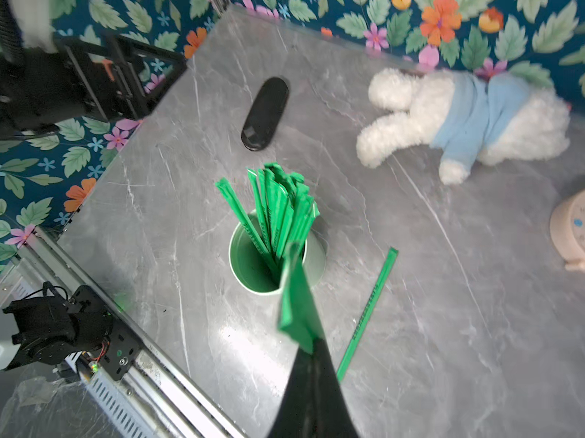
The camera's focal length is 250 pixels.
### Report the depth value at the spot at [298, 381]. (in inches)
The spot at [298, 381] lies at roughly 2.9in from the camera.

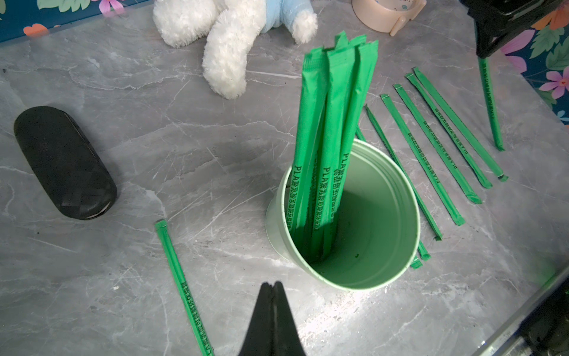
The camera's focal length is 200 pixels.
### Report the depth value at the spot at [315, 335]. (in inches)
The spot at [315, 335] lies at roughly 10.0in from the camera.

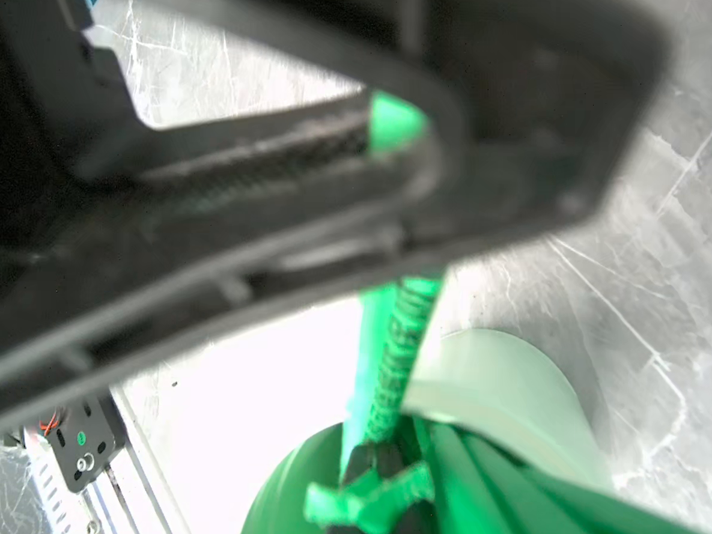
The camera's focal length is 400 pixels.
### Report the depth value at the spot at [682, 277]. (in inches)
The spot at [682, 277] lies at roughly 8.0in from the camera.

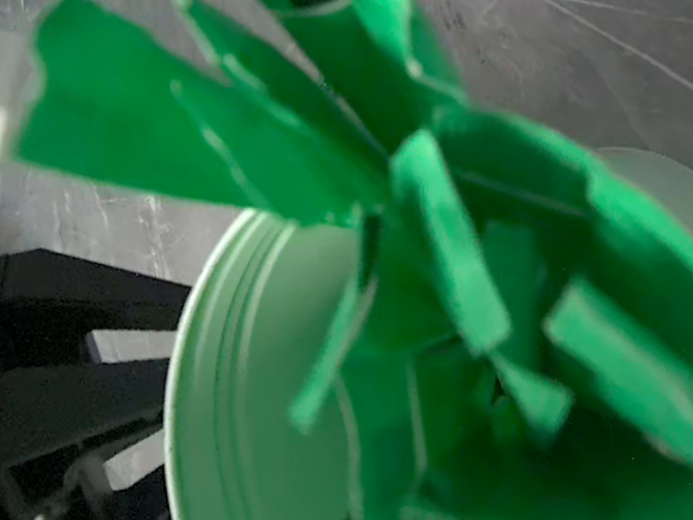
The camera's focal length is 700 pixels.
### Report the depth value at the spot at [689, 23]. (in inches)
The spot at [689, 23] lies at roughly 8.8in from the camera.

